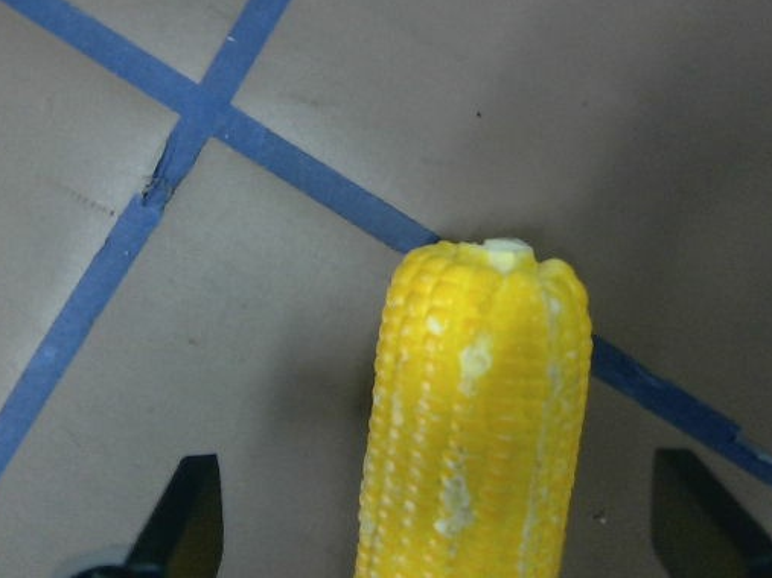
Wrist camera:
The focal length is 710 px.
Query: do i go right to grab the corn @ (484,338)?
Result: Yes.
